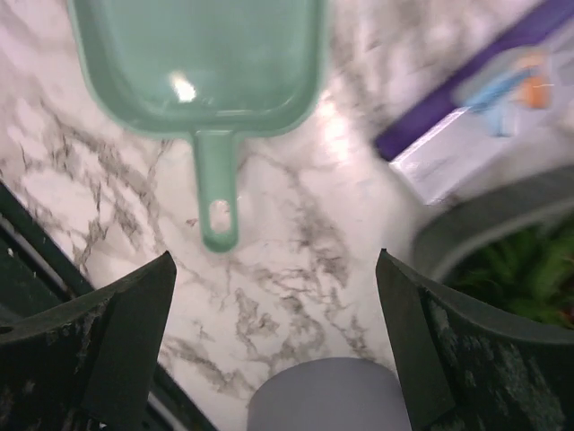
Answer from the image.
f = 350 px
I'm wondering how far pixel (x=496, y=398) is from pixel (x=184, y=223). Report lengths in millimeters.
Approx. 251 millimetres
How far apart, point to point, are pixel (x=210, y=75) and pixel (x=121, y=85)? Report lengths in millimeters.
Approx. 58 millimetres
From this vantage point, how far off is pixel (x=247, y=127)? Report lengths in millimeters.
Approx. 247 millimetres
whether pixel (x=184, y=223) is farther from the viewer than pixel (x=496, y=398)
Yes
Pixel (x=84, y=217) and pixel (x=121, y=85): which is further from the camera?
Pixel (x=84, y=217)
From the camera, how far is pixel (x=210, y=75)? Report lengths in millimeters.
Approx. 227 millimetres
